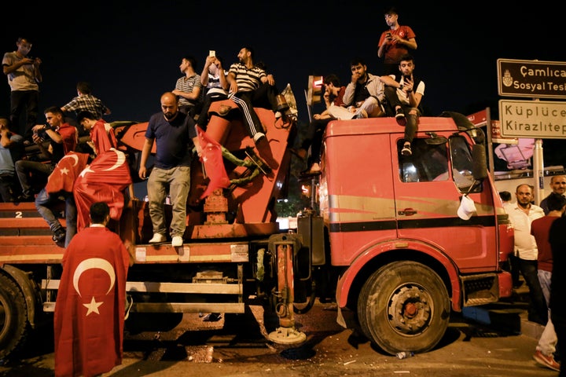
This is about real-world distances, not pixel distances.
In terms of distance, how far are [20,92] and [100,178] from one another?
4.18 meters

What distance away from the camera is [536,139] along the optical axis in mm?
5848

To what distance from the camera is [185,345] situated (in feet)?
16.9

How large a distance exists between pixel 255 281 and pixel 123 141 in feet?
9.43

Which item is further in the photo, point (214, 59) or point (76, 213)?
point (214, 59)

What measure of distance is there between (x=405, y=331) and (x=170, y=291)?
2894mm

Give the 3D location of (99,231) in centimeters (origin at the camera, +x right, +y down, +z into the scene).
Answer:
(-188, 44, 360)

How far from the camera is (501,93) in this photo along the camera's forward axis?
554 centimetres

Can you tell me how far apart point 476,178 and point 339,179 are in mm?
1562

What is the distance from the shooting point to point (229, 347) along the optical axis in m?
5.03

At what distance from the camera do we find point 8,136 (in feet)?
17.2

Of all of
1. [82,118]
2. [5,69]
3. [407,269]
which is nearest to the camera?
[407,269]

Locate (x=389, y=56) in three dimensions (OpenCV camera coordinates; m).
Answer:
(1.89, -2.34, 6.23)

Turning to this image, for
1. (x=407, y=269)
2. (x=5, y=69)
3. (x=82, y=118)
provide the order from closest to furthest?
(x=407, y=269) → (x=82, y=118) → (x=5, y=69)

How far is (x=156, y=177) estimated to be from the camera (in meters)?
4.64

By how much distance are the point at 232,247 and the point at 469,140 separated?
3.29 meters

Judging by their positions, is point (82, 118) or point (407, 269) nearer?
point (407, 269)

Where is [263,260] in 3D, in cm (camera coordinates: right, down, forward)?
(-24, 91, 445)

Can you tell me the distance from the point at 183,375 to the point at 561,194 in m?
5.62

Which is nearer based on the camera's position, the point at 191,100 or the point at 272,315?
the point at 191,100

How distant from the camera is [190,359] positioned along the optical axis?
4.56 meters

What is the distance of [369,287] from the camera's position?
4289 mm

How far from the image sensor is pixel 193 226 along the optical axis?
4637 mm
